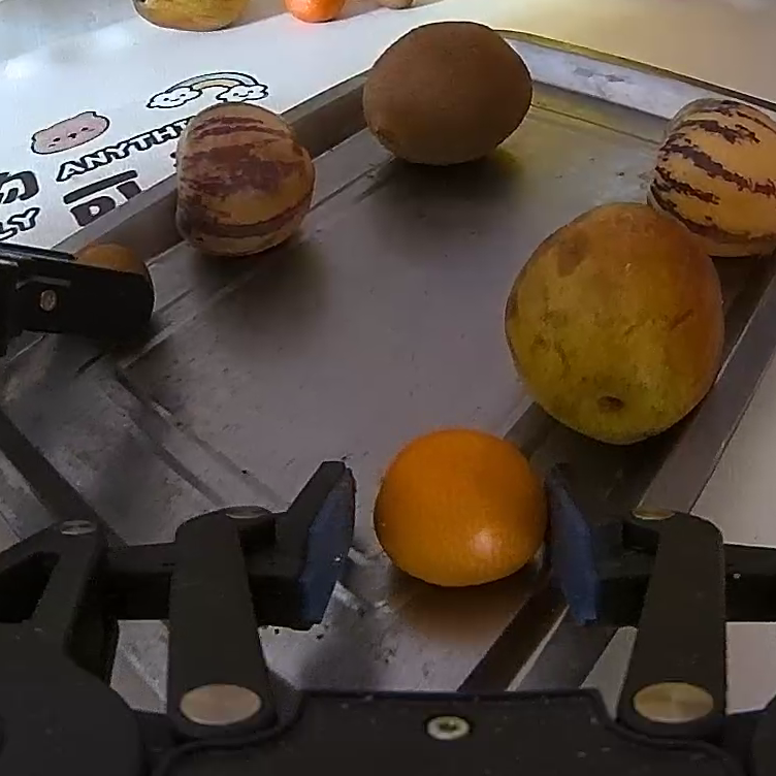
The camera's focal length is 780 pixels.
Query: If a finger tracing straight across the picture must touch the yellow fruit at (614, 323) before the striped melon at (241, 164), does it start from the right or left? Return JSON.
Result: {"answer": "right"}
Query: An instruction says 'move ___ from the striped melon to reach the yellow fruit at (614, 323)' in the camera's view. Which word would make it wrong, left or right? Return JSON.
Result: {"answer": "left"}
